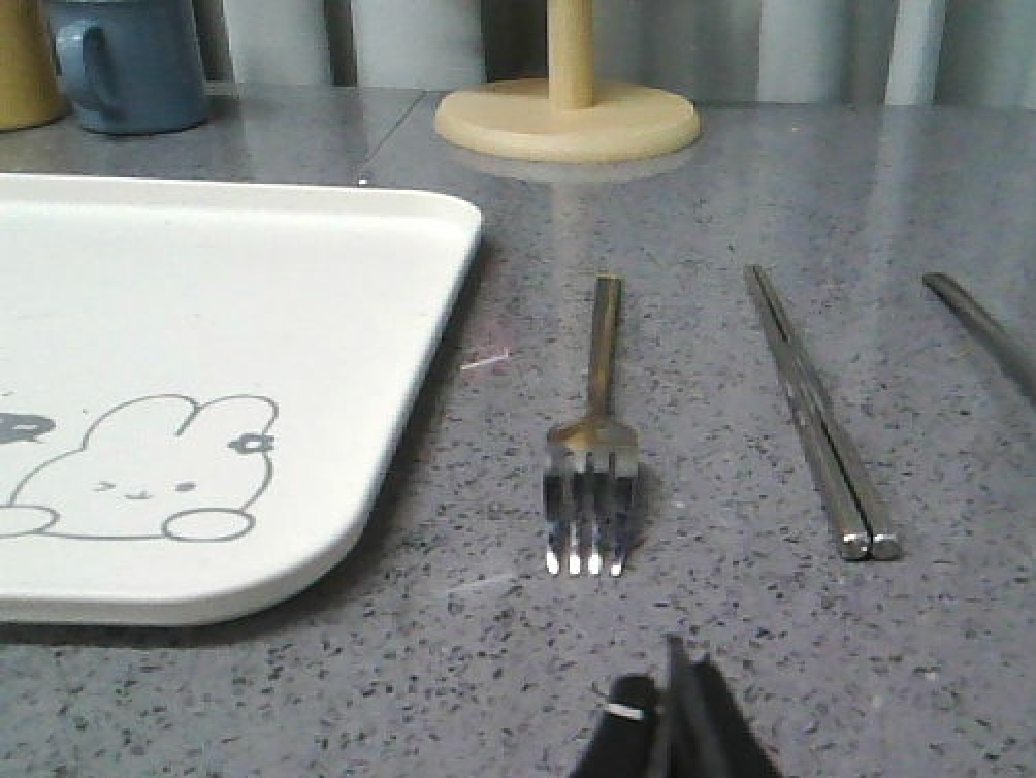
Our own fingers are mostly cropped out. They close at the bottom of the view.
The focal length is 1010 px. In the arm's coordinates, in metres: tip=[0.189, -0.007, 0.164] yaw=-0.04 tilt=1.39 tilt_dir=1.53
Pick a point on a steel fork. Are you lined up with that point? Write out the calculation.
Steel fork: at (595, 444)
Spot straight below the gripper: below the picture
Gap right in the picture ≈ -0.019 m
Gap up in the picture ≈ 0.150 m
Picture right, in the arm's axes = (cos(yaw), sin(yaw)) = (cos(-0.04), sin(-0.04)) = (0.999, -0.040)
Picture up, in the arm's axes = (-sin(yaw), cos(yaw)) = (0.040, 0.999)
Move = gap right · picture right + gap up · picture up = -0.019 · (0.999, -0.040) + 0.150 · (0.040, 0.999) = (-0.013, 0.151) m
New position = tip + move = (0.189, -0.007) + (-0.013, 0.151) = (0.176, 0.144) m
Length of the move = √((-0.013)² + 0.151²) = 0.152 m
Lined up (within 0.02 m)? 0.152 ≥ 0.02, so no
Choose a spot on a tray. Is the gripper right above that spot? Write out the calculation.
Tray: at (186, 351)
Spot straight below the gripper: below the picture
Gap right in the picture ≈ -0.150 m
Gap up in the picture ≈ 0.211 m
Picture right, in the arm's axes = (cos(yaw), sin(yaw)) = (cos(-0.04), sin(-0.04)) = (0.999, -0.040)
Picture up, in the arm's axes = (-sin(yaw), cos(yaw)) = (0.040, 0.999)
Move = gap right · picture right + gap up · picture up = -0.150 · (0.999, -0.040) + 0.211 · (0.040, 0.999) = (-0.141, 0.217) m
New position = tip + move = (0.189, -0.007) + (-0.141, 0.217) = (0.048, 0.210) m
Length of the move = √((-0.141)² + 0.217²) = 0.259 m
Lined up (within 0.02 m)? 0.259 ≥ 0.02, so no
